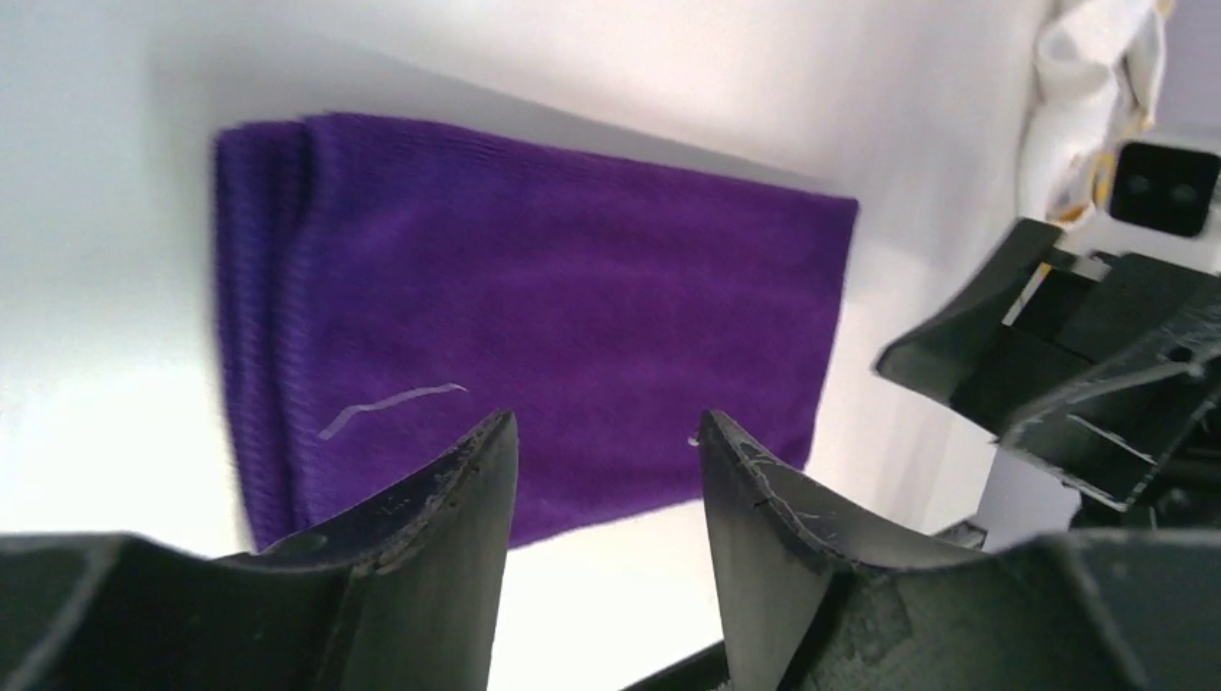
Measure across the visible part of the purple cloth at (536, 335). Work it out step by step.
True span ≈ 14.3 cm
Edges: (535, 146), (539, 538)
Apparent span = √((539 − 535)² + (538 − 146)²) = 392 px
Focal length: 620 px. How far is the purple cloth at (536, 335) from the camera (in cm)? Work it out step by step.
Depth = focal length × true span ÷ apparent span = 620 × 14.3 ÷ 392 = 22.6 cm
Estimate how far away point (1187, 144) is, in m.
0.262
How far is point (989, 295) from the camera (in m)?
0.287
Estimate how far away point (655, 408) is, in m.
0.268
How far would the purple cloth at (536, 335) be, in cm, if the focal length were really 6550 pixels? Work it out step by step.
Depth = focal length × true span ÷ apparent span = 6550 × 14.3 ÷ 392 = 238.9 cm
